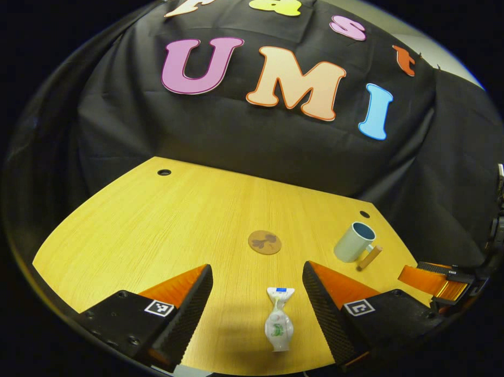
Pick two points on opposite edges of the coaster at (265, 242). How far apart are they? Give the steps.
True size ≈ 6.7 cm
Edge pixels: (248, 239), (281, 245)
Size in the image = √((281 - 248)² + (245 - 239)²) = 34 px
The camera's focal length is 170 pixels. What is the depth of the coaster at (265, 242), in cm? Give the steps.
Depth = focal length · true size / size in the image = 170 · 6.7 / 34 = 33.5 cm
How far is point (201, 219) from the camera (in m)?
0.344
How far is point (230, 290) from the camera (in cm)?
22.2
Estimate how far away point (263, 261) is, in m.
0.287
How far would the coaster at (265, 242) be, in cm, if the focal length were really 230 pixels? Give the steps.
Depth = focal length · true size / size in the image = 230 · 6.7 / 34 = 45.3 cm
